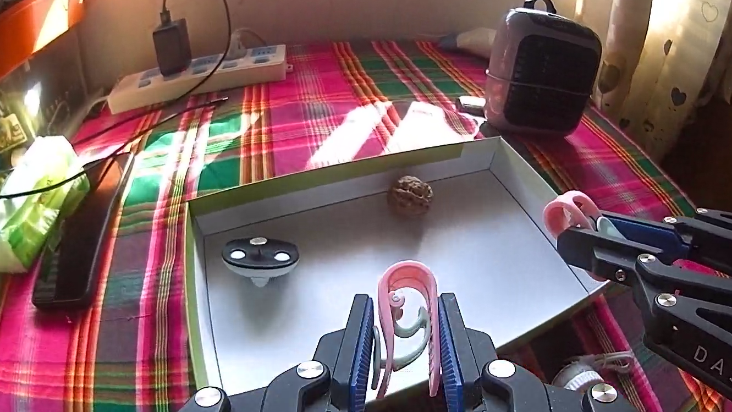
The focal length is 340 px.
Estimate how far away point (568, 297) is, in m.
0.207
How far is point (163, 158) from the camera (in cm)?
25.7
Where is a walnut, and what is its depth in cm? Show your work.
Location: (408, 197)
Endpoints: (390, 187), (429, 206)
Span in the image = √((429 - 390)² + (206 - 187)²) = 43 px
True span ≈ 3.0 cm
Distance from the camera = focal length · true span / span in the image = 340 · 3.0 / 43 = 23.7 cm
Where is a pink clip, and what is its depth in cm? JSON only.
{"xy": [408, 274], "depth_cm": 12.1}
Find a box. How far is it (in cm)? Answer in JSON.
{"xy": [484, 242], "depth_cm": 23.3}
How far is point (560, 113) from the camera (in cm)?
31.4
